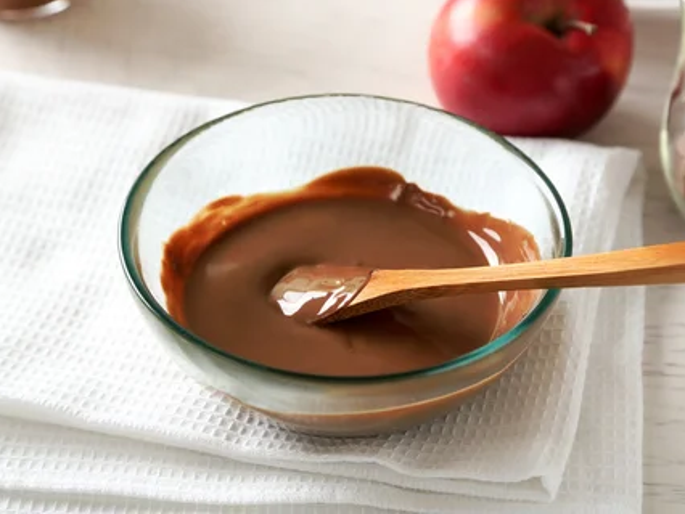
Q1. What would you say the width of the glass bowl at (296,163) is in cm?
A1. 15.4 centimeters

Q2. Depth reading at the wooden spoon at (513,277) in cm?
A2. 58.1 centimeters

